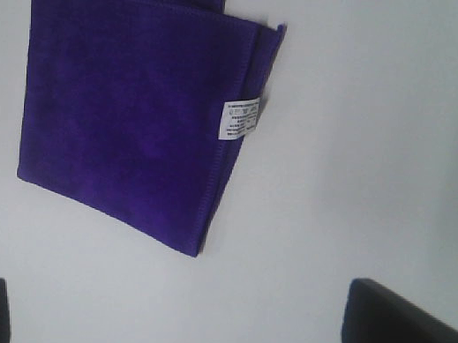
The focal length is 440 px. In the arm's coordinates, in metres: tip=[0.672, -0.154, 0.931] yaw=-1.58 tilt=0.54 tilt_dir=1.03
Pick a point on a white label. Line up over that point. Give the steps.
White label: pixel (239, 119)
Going straight down, the gripper lands at: (303, 219)
Offset right in the image ≈ -0.040 m
Offset up in the image ≈ 0.064 m
Image right, in the arm's axes = (cos(yaw), sin(yaw)) = (cos(-1.58), sin(-1.58)) = (-0.009, -1.000)
Image up, in the arm's axes = (-sin(yaw), cos(yaw)) = (1.000, -0.009)
Move = offset right × image right + offset up × image up = -0.040 × (-0.009, -1.000) + 0.064 × (1.000, -0.009) = (0.064, 0.039) m
Target = tip + move = (0.672, -0.154) + (0.064, 0.039) = (0.736, -0.115) m
Length of the move = √(0.064² + 0.039²) = 0.075 m
Lined up before moving (within 0.02 m)? 0.075 ≥ 0.02, so no
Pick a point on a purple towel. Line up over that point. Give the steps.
Purple towel: pixel (131, 78)
Going straight down, the gripper lands at: (303, 219)
Offset right in the image ≈ -0.126 m
Offset up in the image ≈ 0.096 m
Image right, in the arm's axes = (cos(yaw), sin(yaw)) = (cos(-1.58), sin(-1.58)) = (-0.009, -1.000)
Image up, in the arm's axes = (-sin(yaw), cos(yaw)) = (1.000, -0.009)
Move = offset right × image right + offset up × image up = -0.126 × (-0.009, -1.000) + 0.096 × (1.000, -0.009) = (0.097, 0.125) m
Target = tip + move = (0.672, -0.154) + (0.097, 0.125) = (0.769, -0.029) m
Length of the move = √(0.097² + 0.125²) = 0.158 m
Lined up before moving (within 0.02 m)? 0.158 ≥ 0.02, so no
